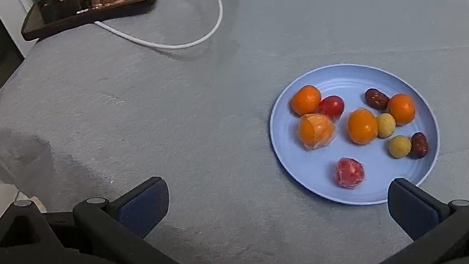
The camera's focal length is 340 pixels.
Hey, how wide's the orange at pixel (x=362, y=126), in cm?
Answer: 3 cm
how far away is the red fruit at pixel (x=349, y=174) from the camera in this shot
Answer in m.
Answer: 0.33 m
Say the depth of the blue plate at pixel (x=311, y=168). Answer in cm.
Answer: 36 cm
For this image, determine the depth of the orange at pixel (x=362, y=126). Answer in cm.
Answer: 37 cm
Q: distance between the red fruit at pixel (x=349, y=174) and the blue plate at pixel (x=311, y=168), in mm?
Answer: 47 mm
